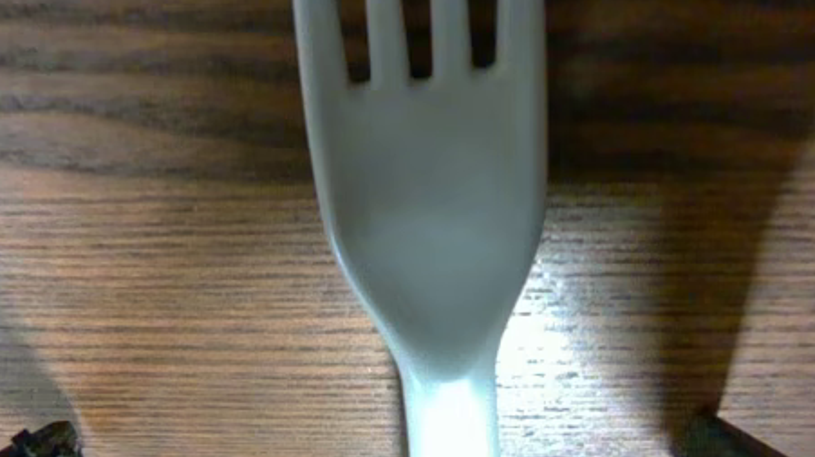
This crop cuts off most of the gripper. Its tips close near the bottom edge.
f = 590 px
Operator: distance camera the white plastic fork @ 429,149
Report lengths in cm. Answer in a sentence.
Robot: From the viewpoint of this photo, the white plastic fork @ 429,149 is 6.3 centimetres away.
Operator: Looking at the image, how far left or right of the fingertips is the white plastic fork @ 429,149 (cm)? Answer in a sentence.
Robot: Lining my fingers up with the white plastic fork @ 429,149 takes a sideways move of 0.7 centimetres right.
